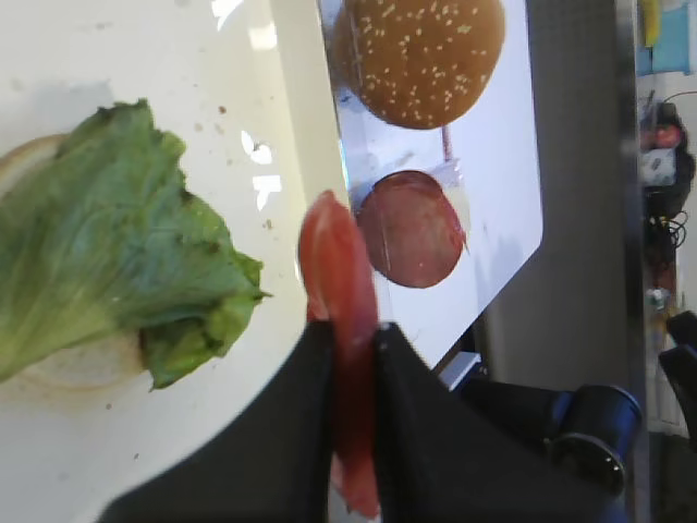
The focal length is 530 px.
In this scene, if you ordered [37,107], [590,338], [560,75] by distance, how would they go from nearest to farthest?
[37,107] < [560,75] < [590,338]

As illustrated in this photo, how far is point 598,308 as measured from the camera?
135.0cm

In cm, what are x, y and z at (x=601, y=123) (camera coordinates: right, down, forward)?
(56.3, -25.1, 120.2)

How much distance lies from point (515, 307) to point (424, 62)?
1.293m

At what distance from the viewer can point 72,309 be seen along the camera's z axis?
0.167m

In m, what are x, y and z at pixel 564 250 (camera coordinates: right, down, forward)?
(0.536, 0.035, 1.338)

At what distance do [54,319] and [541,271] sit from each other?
1357 millimetres

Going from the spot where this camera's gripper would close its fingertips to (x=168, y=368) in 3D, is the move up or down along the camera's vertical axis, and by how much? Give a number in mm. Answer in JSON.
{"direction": "down", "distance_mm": 22}

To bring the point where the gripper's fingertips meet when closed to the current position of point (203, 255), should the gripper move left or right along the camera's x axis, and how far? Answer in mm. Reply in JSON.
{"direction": "left", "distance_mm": 55}

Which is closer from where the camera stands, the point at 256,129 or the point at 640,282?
the point at 256,129

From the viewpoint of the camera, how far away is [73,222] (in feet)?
0.551

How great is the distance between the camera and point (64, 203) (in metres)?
0.166

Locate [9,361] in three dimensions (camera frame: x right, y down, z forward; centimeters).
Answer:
(-10.3, 3.8, 16.3)

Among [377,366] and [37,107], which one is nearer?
[377,366]

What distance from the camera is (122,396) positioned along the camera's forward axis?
0.210 metres

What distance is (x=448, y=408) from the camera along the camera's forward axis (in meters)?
0.080

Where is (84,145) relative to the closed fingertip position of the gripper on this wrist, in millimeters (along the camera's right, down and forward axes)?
(-85, -56, 48)

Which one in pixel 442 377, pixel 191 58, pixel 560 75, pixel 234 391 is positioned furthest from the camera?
pixel 560 75

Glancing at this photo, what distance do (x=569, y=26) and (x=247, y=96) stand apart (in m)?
1.120

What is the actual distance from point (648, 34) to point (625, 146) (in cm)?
28.1

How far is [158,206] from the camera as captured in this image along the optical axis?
0.638ft

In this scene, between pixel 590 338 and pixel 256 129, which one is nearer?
pixel 256 129

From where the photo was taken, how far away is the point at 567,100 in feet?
3.993

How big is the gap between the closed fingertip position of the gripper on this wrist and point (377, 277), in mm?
201

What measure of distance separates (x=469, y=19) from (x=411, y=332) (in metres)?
0.232

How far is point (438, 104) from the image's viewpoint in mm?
281

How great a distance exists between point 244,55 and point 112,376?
0.520 feet
